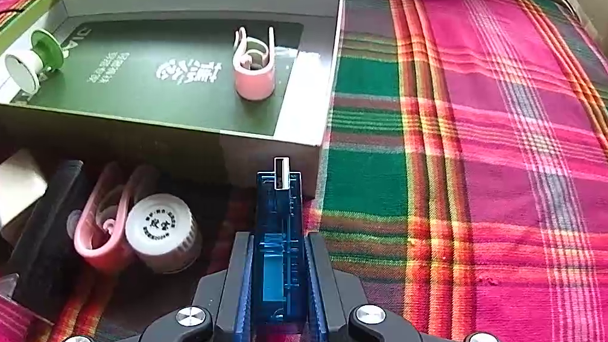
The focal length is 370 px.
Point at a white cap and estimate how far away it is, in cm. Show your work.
Location: (161, 226)
Edges: (145, 198), (181, 270)
Span in pixels = √((181 − 145)² + (270 − 198)²) = 80 px
True span ≈ 3.0 cm
Distance = focal length × true span / span in pixels = 370 × 3.0 / 80 = 13.9 cm
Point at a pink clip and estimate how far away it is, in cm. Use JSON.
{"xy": [254, 73], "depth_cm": 18.2}
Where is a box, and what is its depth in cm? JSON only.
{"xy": [117, 101], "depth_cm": 20.0}
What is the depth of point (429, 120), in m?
0.18
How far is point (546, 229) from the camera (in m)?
0.14
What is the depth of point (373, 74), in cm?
21.0
